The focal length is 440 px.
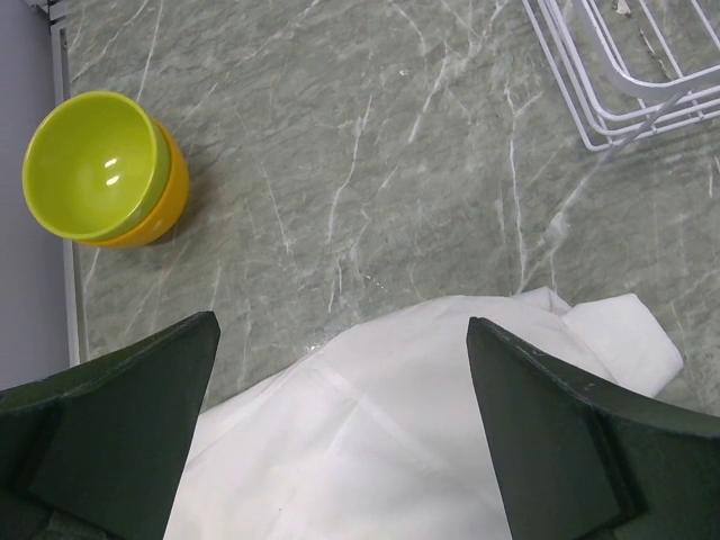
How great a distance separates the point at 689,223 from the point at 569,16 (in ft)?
0.625

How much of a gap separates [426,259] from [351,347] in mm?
89

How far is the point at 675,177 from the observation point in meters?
0.305

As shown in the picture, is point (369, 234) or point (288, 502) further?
point (369, 234)

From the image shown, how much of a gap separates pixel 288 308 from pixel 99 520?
259 millimetres

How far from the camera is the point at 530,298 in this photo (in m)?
0.293

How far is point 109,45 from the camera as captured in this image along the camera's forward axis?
1.495 feet

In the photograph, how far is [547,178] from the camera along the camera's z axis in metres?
0.324

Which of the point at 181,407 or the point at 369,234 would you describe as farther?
the point at 369,234

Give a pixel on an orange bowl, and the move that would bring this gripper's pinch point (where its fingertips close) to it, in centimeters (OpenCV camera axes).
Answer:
(159, 215), offset (-14.2, -6.0, 17.7)

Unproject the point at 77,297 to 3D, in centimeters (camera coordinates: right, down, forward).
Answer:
(-25.9, 2.3, 40.1)

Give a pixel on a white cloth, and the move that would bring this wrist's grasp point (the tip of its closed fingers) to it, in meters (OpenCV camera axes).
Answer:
(416,440), offset (0.041, 0.082, 0.113)

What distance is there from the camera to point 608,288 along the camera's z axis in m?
0.297

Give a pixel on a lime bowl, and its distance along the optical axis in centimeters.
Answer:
(91, 163), 35.8 centimeters

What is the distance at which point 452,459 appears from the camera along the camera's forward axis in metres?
0.256

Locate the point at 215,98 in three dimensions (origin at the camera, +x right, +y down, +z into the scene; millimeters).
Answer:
(-133, -163, 409)

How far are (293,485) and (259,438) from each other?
37 millimetres

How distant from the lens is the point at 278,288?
34.9 centimetres

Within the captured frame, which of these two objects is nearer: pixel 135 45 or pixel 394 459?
pixel 394 459

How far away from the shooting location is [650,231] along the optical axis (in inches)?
11.81
